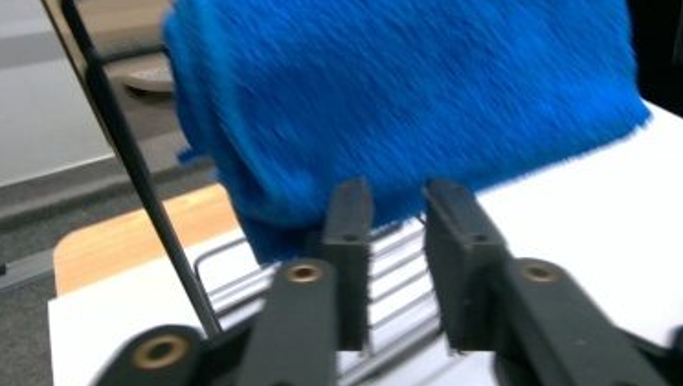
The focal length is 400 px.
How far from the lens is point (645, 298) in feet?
1.143

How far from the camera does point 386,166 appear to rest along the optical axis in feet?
0.432

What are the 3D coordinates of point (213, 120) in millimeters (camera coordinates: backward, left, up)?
(-123, 39, 22)

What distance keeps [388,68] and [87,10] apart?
125.1 cm

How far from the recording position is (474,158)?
135mm

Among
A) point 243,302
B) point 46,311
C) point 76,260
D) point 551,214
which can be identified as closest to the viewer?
point 243,302

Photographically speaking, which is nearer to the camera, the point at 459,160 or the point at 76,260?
the point at 459,160

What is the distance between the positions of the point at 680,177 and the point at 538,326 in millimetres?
575

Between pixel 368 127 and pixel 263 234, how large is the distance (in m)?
0.050

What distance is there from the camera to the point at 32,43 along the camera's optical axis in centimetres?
101.9

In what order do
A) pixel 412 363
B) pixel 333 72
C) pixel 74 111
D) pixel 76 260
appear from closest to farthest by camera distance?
pixel 333 72, pixel 412 363, pixel 76 260, pixel 74 111

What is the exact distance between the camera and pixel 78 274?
37.5cm

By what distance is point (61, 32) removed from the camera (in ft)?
3.442

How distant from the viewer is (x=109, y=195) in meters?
1.271

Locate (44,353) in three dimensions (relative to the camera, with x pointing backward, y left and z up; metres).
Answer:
(-0.911, 0.661, -0.359)

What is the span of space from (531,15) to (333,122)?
0.078 metres

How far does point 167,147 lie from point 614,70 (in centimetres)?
150.8

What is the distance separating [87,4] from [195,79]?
1225 millimetres

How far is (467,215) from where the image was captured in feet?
0.276

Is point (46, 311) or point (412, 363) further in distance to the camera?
point (46, 311)

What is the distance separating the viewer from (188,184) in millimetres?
1326

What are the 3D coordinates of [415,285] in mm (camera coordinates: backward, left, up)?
(-353, -66, -82)

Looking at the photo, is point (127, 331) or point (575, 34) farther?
point (127, 331)
